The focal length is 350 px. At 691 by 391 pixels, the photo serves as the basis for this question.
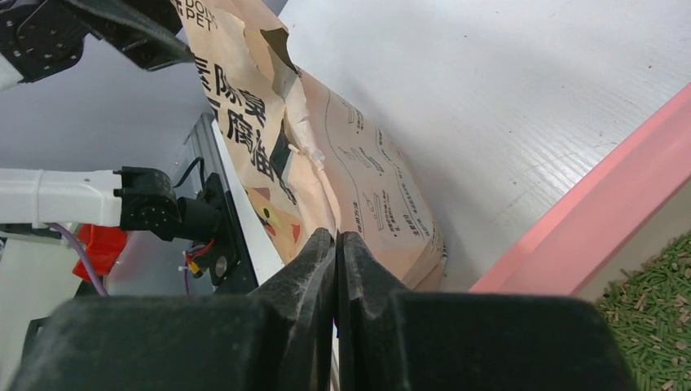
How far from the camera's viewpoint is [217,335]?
32 millimetres

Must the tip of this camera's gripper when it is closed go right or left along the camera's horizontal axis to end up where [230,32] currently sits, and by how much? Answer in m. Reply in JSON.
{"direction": "left", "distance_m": 0.056}

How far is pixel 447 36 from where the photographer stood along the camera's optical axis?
34.0cm

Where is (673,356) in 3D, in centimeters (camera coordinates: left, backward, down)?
(-16.4, -17.3, 8.1)

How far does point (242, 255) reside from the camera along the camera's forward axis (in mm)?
492

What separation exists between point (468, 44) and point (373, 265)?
29.0cm

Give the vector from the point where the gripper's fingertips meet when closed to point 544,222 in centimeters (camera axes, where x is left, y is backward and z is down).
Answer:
(-9.6, -1.2, -0.5)

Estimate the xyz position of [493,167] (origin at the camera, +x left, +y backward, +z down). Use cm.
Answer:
(-11.8, -27.5, -2.1)

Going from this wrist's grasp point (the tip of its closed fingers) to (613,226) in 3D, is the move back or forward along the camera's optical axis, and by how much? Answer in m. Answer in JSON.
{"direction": "back", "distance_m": 0.036}

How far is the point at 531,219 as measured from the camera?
24.5 cm

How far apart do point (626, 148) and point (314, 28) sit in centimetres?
46.4

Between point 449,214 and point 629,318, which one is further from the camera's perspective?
point 449,214

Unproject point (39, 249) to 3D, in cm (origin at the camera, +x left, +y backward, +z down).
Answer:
(201.9, -231.3, 37.1)

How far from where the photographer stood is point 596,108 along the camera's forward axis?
0.770 feet

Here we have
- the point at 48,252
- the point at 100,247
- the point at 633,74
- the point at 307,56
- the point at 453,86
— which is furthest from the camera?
the point at 48,252

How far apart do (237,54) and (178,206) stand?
1.216ft

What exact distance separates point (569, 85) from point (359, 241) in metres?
0.220

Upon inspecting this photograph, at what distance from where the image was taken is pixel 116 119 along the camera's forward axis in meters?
0.678

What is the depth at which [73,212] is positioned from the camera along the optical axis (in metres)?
0.426

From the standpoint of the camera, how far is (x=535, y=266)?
14.0 centimetres

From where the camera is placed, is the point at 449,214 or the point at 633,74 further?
the point at 449,214

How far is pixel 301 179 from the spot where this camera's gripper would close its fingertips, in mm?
38

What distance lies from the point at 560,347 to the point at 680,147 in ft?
0.348

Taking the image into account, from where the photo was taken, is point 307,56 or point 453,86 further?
point 307,56

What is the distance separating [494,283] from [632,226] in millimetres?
70

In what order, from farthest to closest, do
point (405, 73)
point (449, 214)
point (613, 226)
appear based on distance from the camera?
1. point (405, 73)
2. point (449, 214)
3. point (613, 226)

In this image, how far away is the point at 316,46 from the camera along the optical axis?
50.1 cm
